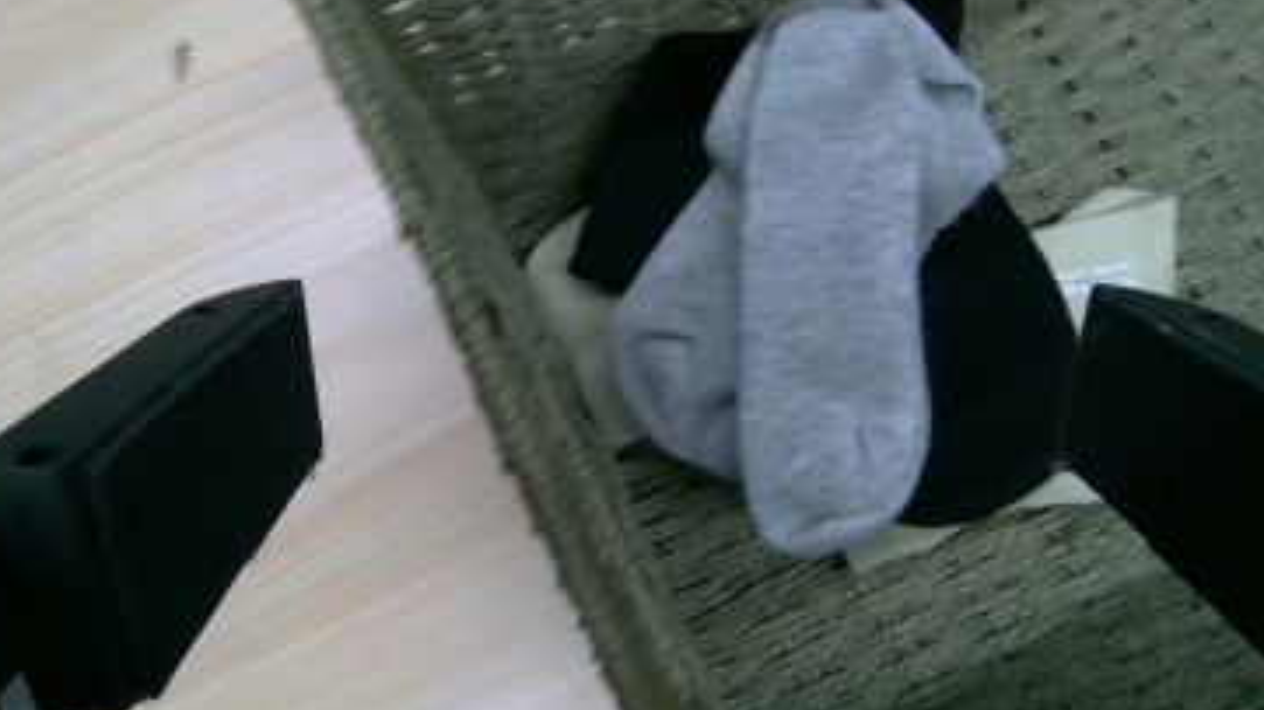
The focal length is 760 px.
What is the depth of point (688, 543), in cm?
22.4
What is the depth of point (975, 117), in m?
0.183
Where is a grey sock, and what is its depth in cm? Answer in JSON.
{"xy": [768, 365], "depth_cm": 16.9}
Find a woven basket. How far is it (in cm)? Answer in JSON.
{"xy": [1174, 1], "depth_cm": 24.1}
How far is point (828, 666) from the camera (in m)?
0.218
